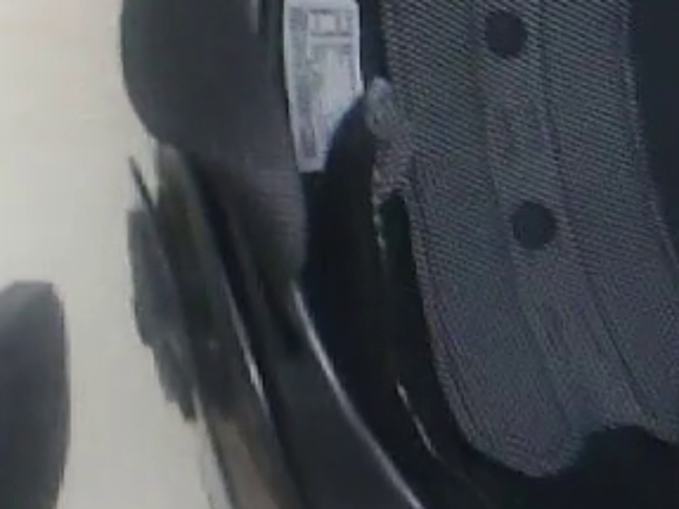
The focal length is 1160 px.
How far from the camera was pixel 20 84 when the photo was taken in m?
0.314

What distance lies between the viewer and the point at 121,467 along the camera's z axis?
0.293 m

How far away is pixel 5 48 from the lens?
0.316 m

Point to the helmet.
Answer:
(602, 72)

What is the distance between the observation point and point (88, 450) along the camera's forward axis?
29.2cm

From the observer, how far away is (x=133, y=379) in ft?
0.984

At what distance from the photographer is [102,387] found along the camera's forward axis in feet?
0.975

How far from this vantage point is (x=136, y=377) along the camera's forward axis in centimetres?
30.0
